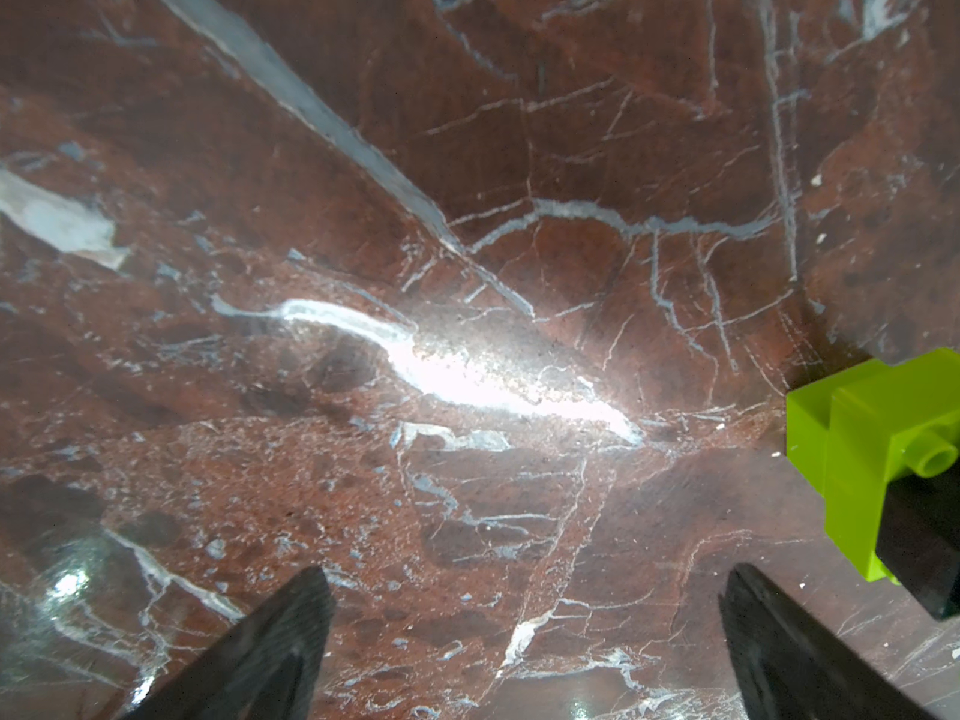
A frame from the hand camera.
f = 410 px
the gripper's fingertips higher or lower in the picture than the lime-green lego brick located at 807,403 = Lower
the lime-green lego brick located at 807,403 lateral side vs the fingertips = Right
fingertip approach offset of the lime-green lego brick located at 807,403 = 49 millimetres
